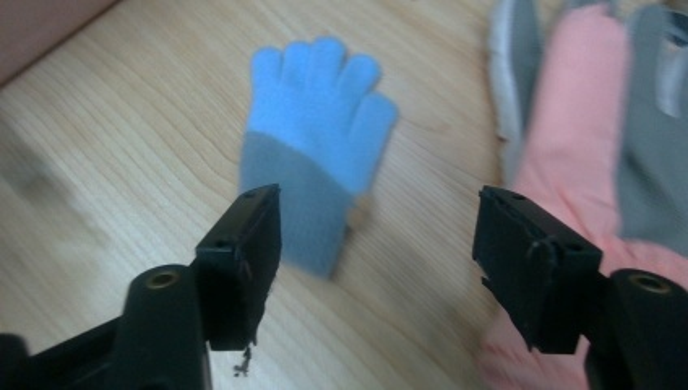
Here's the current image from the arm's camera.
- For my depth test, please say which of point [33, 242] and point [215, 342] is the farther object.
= point [33, 242]
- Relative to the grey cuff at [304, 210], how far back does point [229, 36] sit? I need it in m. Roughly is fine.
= 0.05
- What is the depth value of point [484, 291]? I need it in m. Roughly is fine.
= 0.17
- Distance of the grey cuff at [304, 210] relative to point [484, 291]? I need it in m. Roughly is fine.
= 0.10
